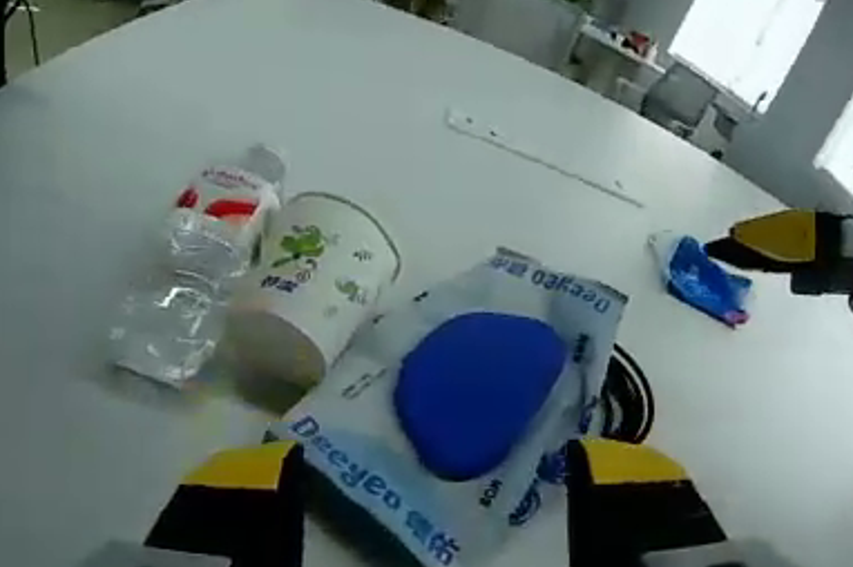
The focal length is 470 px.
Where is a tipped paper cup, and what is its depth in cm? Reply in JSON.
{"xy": [309, 277], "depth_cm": 20.4}
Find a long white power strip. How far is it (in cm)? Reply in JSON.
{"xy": [539, 155], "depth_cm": 58.8}
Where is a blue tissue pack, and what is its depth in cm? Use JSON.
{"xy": [700, 275], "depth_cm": 47.4}
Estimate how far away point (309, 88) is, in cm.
49.5
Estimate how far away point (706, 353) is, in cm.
38.2
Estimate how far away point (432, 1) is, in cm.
262.4
